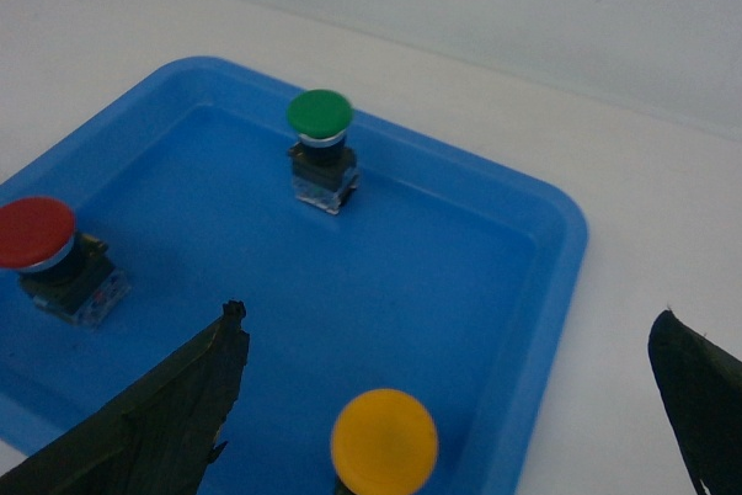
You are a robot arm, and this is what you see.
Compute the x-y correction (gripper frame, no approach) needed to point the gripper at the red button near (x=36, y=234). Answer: In gripper coordinates, pointing the fingers straight at the red button near (x=36, y=234) calls for a shift of 177 mm left and 45 mm down.
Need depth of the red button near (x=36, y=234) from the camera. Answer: The estimated depth of the red button near (x=36, y=234) from the camera is 222 mm.
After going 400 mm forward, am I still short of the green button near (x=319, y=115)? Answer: no
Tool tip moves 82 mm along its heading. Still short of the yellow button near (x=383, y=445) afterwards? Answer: no
